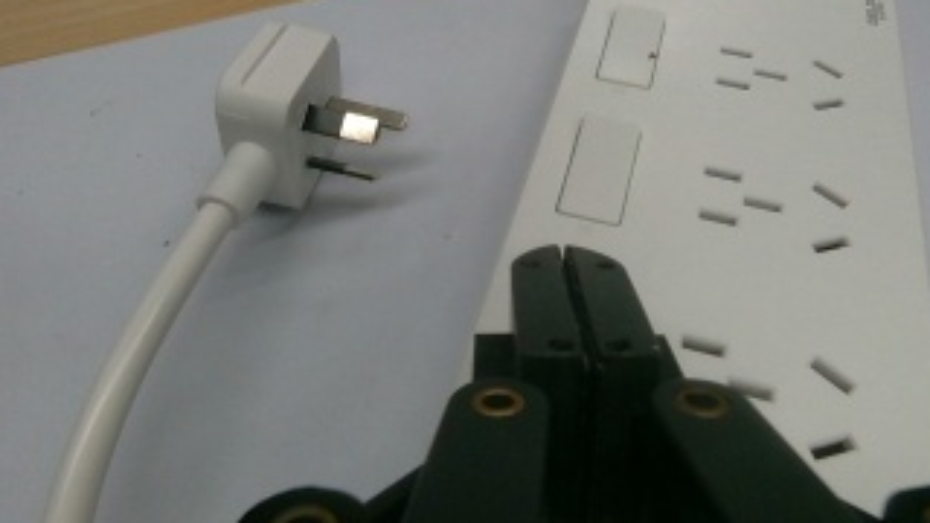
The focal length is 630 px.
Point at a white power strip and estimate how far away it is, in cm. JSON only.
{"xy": [725, 172], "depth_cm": 14.1}
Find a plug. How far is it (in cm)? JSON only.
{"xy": [286, 114], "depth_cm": 13.7}
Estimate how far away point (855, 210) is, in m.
0.136
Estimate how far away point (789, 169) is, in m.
0.142
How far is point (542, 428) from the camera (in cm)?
6.6
